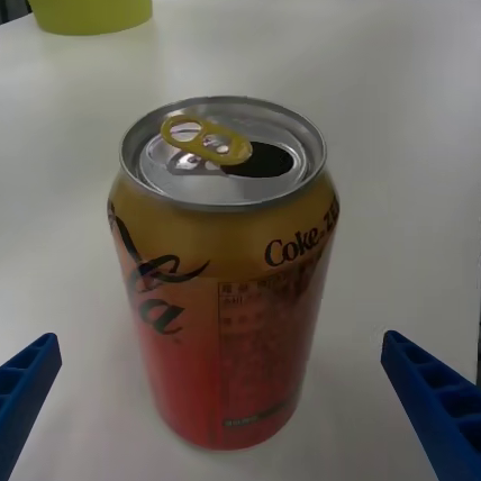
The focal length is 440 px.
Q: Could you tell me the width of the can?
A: 6.1 cm
